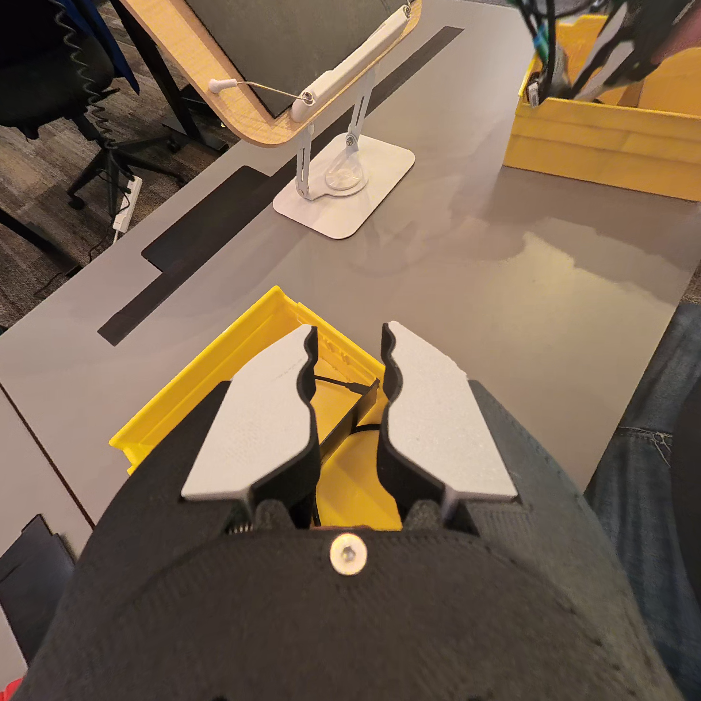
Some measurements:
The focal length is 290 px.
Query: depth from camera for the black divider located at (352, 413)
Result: Approx. 10.9 inches
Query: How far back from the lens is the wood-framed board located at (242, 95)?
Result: Approx. 11.6 inches
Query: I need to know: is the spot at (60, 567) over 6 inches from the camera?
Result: Yes
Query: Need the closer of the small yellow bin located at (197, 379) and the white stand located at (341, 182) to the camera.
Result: The small yellow bin
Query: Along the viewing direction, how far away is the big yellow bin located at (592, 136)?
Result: Approx. 15.5 inches
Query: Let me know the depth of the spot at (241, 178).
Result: Approx. 21.6 inches
